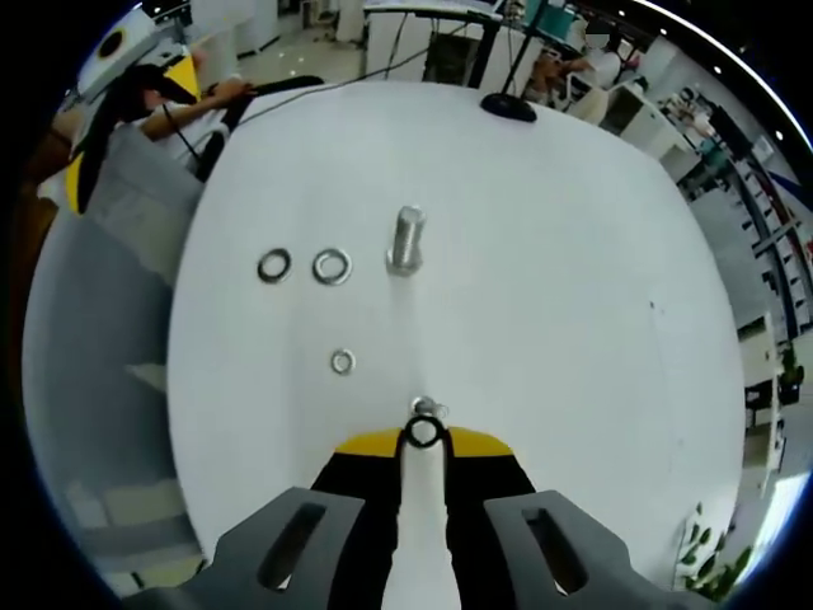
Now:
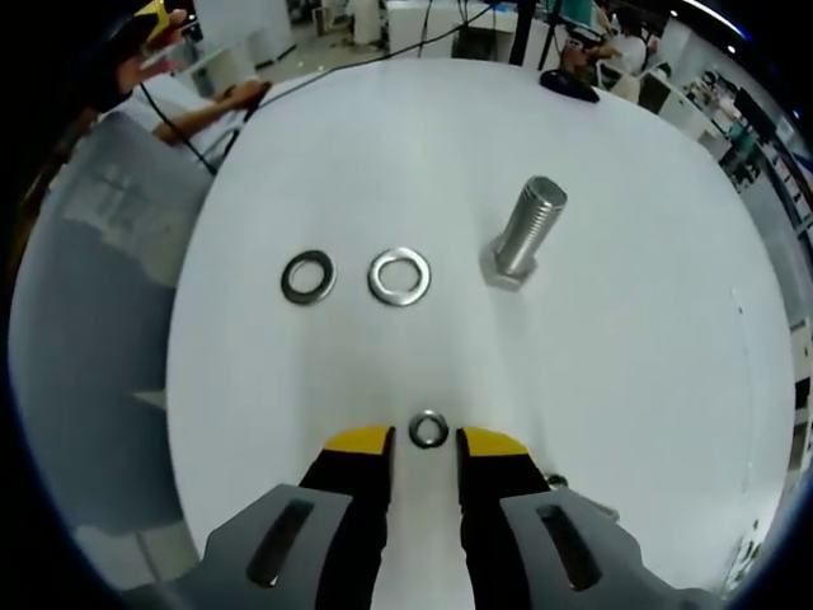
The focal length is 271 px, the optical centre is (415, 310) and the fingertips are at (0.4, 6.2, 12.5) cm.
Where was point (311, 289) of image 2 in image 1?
[277, 273]
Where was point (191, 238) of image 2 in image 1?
[187, 236]
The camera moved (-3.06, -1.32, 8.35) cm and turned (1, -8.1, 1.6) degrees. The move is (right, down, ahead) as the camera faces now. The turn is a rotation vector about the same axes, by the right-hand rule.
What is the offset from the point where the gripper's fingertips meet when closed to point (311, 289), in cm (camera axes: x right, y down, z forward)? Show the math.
In image 1: (277, 273)
Lens distortion: too large to triangulate
Depth by eye ≈ 14.8 cm
Right of the camera ≈ -6.0 cm
Down from the camera ≈ -1.3 cm
From the fingertips = (right, down, depth) - fingertips = (-6.0, -1.3, 14.8) - (0.4, 6.2, 12.5) = (-6.4, -7.5, 2.3) cm
Between the fingers? no
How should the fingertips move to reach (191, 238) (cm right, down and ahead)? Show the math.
In image 1: (187, 236)
Lens distortion: too large to triangulate
Depth by eye ≈ 16.9 cm
Right of the camera ≈ -19.6 cm
Down from the camera ≈ -6.3 cm
From the fingertips = (right, down, depth) - fingertips = (-19.6, -6.3, 16.9) - (0.4, 6.2, 12.5) = (-20.0, -12.5, 4.4) cm
Between the fingers? no
